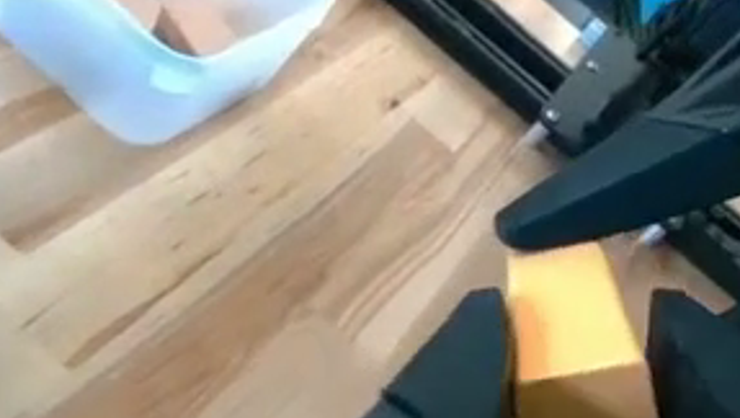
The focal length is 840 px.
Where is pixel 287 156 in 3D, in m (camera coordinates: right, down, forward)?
(-0.041, -0.028, 0.449)

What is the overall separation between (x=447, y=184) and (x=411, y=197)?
0.109 feet

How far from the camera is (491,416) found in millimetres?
71

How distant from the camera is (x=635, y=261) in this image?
0.532m

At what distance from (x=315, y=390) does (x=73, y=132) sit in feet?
0.517

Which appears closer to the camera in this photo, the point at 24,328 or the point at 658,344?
the point at 658,344

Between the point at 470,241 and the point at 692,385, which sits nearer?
the point at 692,385

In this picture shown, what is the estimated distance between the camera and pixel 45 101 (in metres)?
0.399

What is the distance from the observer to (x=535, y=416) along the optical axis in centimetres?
8.6

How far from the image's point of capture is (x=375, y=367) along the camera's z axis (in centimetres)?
38.8

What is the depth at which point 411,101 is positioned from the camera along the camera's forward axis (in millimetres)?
529

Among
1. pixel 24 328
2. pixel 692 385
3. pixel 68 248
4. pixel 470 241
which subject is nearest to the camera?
pixel 692 385

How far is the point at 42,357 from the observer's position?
0.326 m

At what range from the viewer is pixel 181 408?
336 mm

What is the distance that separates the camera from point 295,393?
0.361 meters

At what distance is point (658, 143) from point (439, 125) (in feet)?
1.300

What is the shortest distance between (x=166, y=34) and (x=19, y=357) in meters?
0.191

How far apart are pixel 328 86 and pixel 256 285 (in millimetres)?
157

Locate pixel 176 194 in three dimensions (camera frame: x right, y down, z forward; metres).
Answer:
(-0.085, -0.007, 0.399)

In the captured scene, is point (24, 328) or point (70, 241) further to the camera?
point (70, 241)

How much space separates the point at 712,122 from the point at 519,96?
45.1 centimetres

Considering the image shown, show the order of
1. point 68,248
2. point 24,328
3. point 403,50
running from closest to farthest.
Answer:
point 24,328
point 68,248
point 403,50

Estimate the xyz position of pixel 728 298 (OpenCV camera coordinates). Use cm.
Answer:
(25.2, 6.3, 55.8)
